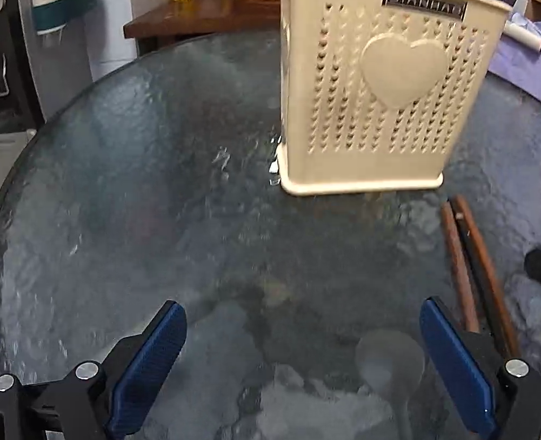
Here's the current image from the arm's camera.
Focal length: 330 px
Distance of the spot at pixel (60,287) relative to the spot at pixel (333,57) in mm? 219mm
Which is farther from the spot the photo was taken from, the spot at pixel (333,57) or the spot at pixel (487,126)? the spot at pixel (487,126)
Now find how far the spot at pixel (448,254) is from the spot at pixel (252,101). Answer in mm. 250mm
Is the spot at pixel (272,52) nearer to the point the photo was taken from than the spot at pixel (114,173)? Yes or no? no
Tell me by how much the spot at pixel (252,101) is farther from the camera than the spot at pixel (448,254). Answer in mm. 141mm
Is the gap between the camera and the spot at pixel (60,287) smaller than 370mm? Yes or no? yes
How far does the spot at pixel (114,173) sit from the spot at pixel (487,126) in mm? 411mm
